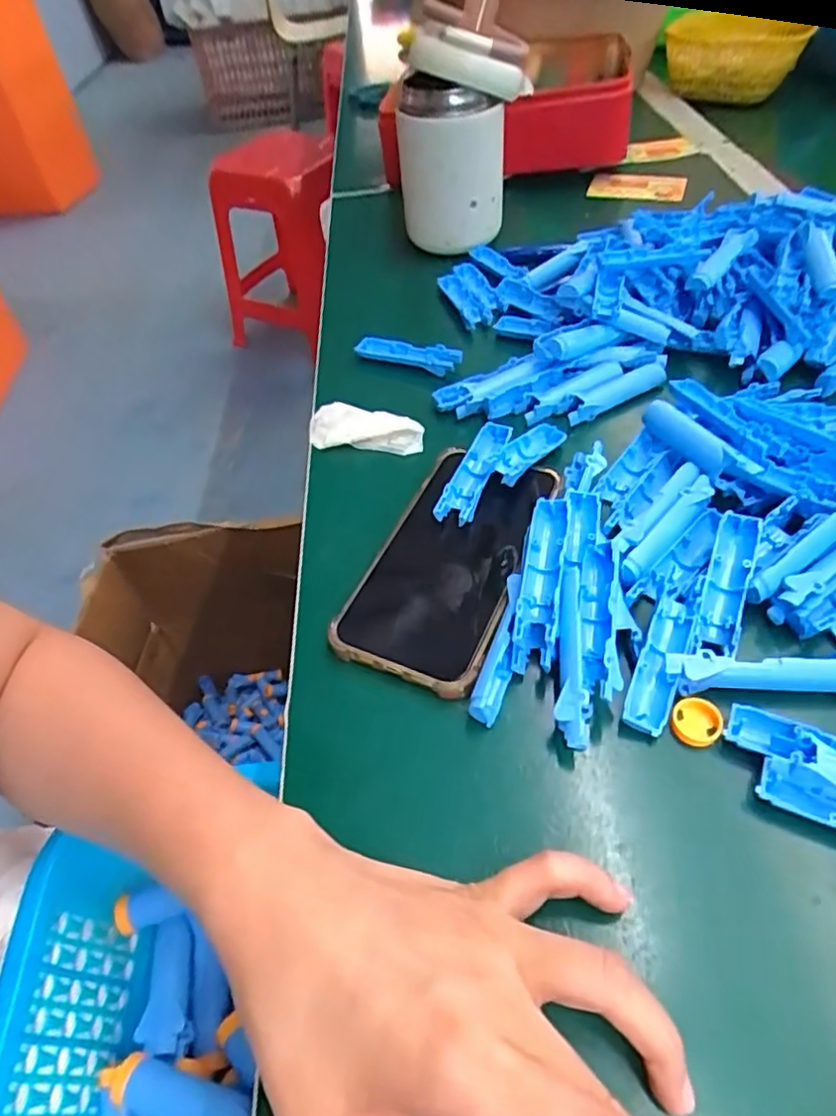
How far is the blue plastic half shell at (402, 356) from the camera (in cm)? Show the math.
Endpoints: (359, 341), (459, 365)
Actual span ≈ 7.4 cm
Span in pixels = √((459 − 359)² + (365 − 341)²) = 103 px
Focal length ≈ 630 px
Depth = focal length × actual span ÷ span in pixels = 630 × 7.4 ÷ 103 = 45.3 cm
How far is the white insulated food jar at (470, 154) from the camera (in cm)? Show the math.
Endpoints: (474, 32), (431, 254)
Actual span ≈ 18.5 cm
Span in pixels = √((474 − 431)² + (254 − 32)²) = 226 px
Depth = focal length × actual span ÷ span in pixels = 630 × 18.5 ÷ 226 = 51.6 cm
